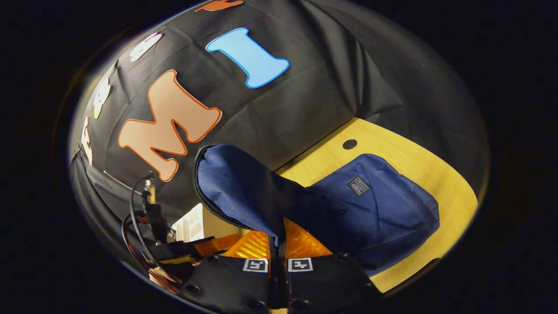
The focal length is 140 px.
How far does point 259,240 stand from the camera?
93 millimetres

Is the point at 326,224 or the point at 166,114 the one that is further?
the point at 166,114

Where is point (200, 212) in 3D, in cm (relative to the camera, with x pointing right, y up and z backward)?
(-25.1, -18.8, -36.4)

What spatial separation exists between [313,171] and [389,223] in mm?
306

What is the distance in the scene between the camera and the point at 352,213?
0.749 feet

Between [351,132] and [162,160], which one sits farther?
[351,132]

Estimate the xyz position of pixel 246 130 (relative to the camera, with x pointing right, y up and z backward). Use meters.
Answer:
(-0.103, 0.105, -0.409)

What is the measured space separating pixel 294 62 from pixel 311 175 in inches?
16.83

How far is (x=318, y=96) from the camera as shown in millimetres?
409

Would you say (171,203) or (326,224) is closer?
(326,224)

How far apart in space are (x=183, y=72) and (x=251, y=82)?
232 millimetres

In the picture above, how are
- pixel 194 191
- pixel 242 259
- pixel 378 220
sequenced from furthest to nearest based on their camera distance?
pixel 194 191
pixel 378 220
pixel 242 259

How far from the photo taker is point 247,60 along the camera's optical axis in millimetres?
314

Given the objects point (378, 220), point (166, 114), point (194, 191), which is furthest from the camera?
point (194, 191)

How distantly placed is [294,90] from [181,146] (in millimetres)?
410

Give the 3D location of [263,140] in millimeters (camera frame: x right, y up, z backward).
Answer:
(-51, 72, -441)

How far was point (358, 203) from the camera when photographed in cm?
23.7

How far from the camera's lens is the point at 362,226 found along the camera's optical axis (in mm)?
194

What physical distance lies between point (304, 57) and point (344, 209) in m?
0.507

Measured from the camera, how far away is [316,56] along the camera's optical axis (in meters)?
0.336

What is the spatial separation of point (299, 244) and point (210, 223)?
378 mm

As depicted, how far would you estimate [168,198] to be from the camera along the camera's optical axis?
0.435 meters

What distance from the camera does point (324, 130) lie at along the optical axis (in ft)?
1.609
